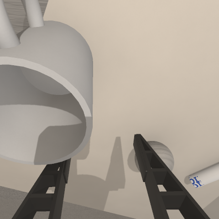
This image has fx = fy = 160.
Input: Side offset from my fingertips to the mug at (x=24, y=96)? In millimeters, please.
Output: 65 mm left
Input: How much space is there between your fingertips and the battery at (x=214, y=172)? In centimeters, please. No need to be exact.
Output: 19 cm
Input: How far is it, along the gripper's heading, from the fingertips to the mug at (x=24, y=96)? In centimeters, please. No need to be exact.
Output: 2 cm
